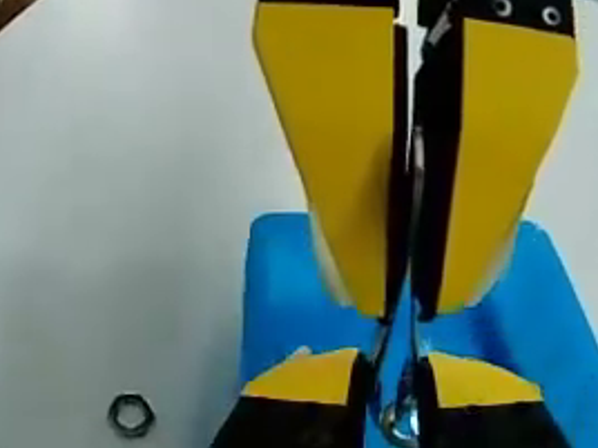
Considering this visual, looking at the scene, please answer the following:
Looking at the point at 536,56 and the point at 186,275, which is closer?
the point at 536,56

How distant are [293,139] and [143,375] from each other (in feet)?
0.502

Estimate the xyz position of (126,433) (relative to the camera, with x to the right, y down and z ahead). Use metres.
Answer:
(-0.070, 0.083, 0.164)

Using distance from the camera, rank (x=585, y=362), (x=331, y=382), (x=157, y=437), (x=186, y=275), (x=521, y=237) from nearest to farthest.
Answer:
(x=331, y=382) → (x=585, y=362) → (x=157, y=437) → (x=521, y=237) → (x=186, y=275)

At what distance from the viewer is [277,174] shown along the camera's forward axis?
27.4 centimetres

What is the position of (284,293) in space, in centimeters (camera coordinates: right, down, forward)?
(-0.6, 2.8, 19.0)

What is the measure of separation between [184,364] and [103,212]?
99 mm

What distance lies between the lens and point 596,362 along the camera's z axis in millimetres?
135

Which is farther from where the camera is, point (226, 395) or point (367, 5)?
point (226, 395)

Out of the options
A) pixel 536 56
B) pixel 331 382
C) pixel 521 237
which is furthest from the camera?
pixel 521 237

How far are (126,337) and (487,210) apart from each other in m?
0.172

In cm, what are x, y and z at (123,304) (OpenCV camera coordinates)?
(-8.1, 3.9, 20.5)

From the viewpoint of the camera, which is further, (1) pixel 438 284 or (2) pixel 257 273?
(2) pixel 257 273

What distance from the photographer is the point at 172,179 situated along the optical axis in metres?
0.264

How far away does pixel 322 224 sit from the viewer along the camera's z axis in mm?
68

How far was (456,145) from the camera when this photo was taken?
0.220ft

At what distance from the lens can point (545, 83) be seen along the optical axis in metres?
0.064

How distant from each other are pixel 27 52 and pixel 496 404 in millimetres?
431

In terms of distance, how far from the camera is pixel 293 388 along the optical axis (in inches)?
3.65

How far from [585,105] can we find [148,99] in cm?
37.8

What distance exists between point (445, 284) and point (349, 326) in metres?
0.138

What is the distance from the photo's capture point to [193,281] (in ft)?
0.714

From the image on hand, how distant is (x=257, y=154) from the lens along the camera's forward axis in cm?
28.5
